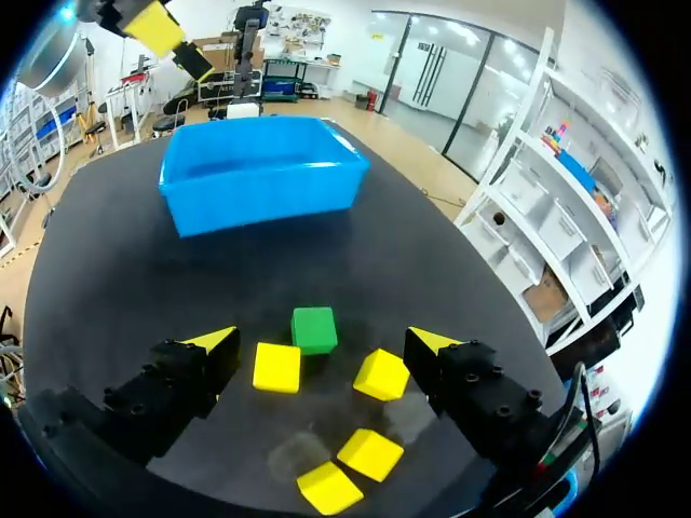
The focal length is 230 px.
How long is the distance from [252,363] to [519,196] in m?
1.425

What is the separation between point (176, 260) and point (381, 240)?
22.8 centimetres

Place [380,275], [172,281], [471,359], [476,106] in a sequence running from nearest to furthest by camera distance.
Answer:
[471,359] < [172,281] < [380,275] < [476,106]

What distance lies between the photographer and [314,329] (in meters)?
0.153

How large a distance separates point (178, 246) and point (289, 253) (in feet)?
0.397

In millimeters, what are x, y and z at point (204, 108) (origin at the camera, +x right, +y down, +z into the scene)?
(-1789, -2024, 2374)

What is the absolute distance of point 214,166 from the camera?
30.3 cm

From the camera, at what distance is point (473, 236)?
1265 mm

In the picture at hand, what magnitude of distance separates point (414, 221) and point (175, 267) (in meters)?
0.298

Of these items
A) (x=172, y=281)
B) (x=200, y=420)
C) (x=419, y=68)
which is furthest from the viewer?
(x=419, y=68)

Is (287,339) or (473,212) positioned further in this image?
(473,212)

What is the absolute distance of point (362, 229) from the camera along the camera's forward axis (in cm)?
27.1

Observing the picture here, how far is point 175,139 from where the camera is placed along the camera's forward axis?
0.212 meters

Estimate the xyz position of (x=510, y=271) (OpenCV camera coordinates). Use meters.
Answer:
(1.068, 0.117, 1.057)

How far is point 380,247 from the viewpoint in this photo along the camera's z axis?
0.257m

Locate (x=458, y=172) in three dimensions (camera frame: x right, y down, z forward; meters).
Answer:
(1.556, -0.983, 2.378)

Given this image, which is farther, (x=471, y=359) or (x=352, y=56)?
(x=352, y=56)

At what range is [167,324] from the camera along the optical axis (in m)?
0.150

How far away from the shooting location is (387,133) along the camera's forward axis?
2.643 metres

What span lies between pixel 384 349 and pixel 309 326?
73mm

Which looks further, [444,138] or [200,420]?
[444,138]

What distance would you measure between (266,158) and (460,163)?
10.108 feet

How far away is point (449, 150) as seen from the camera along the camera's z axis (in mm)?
2632
